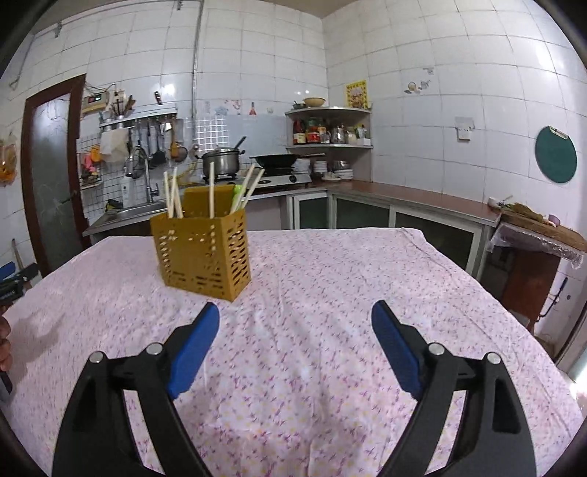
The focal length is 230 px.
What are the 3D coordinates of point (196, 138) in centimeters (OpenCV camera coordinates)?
(-72.6, -75.6, 143.3)

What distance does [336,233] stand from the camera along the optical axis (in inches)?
23.52

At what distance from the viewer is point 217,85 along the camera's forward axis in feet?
4.57

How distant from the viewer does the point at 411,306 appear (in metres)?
0.29

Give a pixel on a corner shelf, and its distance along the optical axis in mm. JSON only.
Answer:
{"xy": [330, 135], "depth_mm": 1761}

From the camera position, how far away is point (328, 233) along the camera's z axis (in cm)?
59.9

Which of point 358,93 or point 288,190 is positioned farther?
point 358,93

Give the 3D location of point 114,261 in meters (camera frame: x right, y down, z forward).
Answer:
(-0.462, 0.052, 0.443)

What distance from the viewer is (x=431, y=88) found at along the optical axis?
44.39 inches

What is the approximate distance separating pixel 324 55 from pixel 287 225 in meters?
1.96

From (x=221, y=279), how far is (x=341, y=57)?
2384mm

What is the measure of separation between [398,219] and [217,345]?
1120 millimetres

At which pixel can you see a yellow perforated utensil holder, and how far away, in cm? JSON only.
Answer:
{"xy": [204, 252], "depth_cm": 31.2}

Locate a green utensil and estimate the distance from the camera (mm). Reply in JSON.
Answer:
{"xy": [237, 193], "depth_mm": 345}

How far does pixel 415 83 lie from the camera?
3.966ft

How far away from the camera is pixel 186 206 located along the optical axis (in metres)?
0.38

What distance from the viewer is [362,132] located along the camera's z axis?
1696mm

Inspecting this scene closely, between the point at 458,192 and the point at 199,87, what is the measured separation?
6.709 feet

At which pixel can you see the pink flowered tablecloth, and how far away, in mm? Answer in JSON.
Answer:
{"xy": [330, 278], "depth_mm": 384}

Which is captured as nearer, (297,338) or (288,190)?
(297,338)

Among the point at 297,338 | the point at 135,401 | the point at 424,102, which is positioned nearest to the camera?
the point at 135,401
